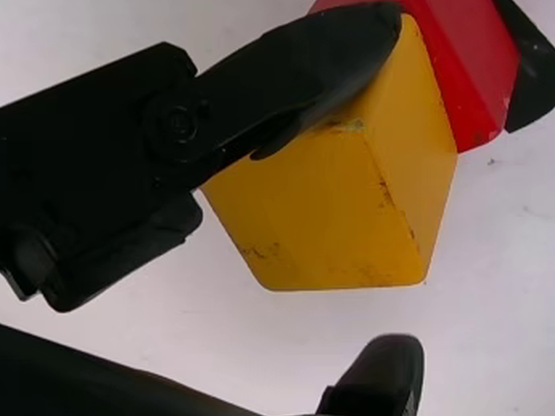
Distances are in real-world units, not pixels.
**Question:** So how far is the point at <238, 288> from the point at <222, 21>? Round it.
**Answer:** about 16 cm

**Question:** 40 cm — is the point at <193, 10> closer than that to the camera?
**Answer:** yep

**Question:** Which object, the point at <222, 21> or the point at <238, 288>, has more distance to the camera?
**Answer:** the point at <238, 288>

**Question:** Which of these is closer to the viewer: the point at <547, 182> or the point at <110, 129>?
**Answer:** the point at <110, 129>

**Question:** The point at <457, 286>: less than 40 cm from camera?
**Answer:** yep

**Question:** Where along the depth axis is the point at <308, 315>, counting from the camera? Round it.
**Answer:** about 35 cm

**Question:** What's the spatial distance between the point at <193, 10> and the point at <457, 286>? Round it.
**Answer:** about 17 cm

